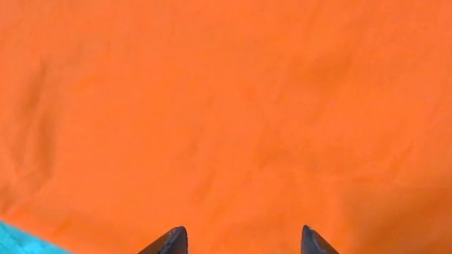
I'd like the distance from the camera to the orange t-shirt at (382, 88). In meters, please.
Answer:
0.240
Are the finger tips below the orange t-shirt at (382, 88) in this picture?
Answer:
yes
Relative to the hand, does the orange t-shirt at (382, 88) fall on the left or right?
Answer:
right
